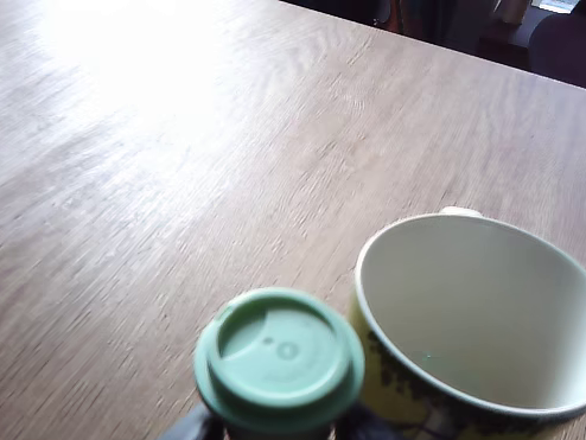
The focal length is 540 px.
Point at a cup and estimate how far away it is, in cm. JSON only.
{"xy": [490, 335], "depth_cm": 21.9}
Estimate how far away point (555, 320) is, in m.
0.191
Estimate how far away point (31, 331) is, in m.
0.247
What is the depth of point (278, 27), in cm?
48.7
